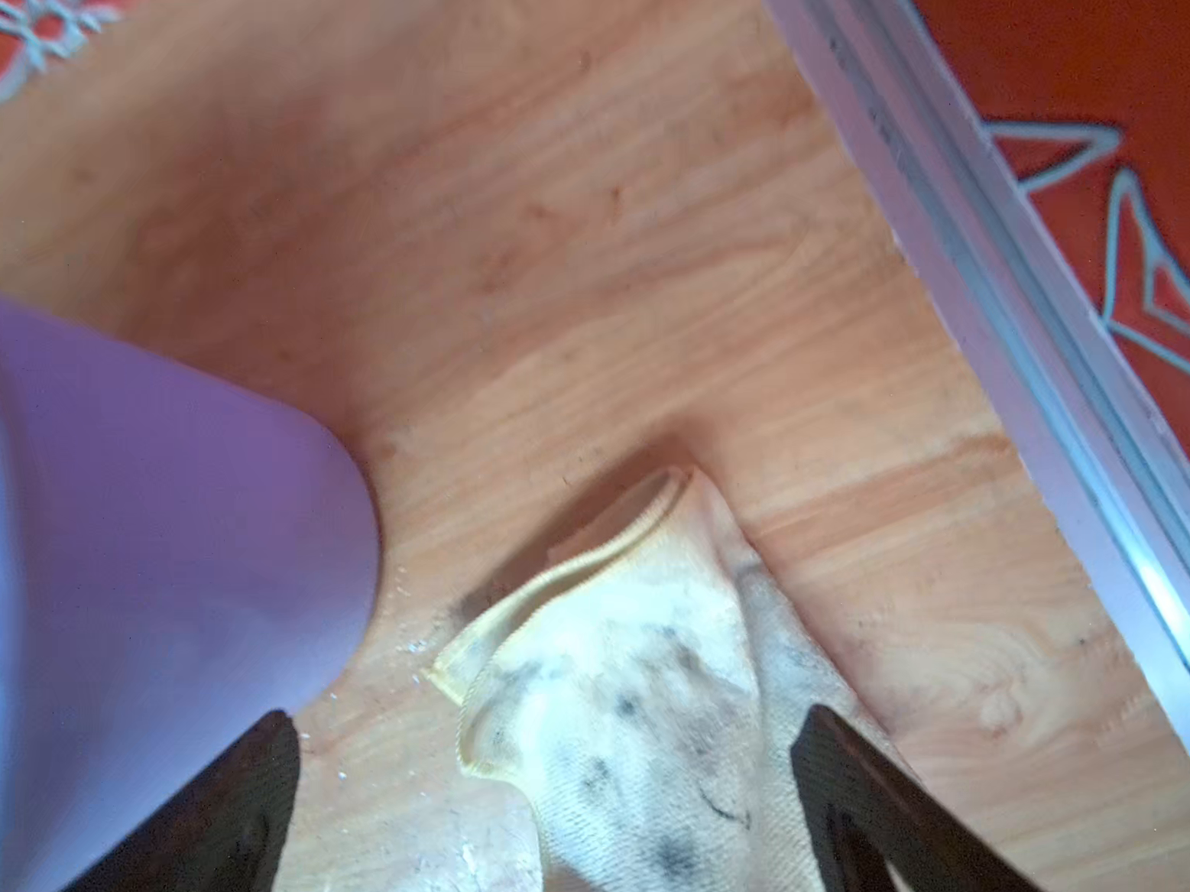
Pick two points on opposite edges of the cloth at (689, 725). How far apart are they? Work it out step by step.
Real size ≈ 13.7 cm
Edge pixels: (539, 829), (811, 641)
Size in the image = √((811 − 539)² + (829 − 641)²) = 331 px
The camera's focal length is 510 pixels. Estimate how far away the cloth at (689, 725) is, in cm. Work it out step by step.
Depth = focal length × real size / size in the image = 510 × 13.7 / 331 = 21.1 cm
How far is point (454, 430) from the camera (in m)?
0.27
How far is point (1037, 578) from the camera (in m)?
0.21
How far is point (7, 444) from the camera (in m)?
0.10
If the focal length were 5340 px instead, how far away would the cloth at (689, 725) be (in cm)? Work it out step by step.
Depth = focal length × real size / size in the image = 5340 × 13.7 / 331 = 221.0 cm
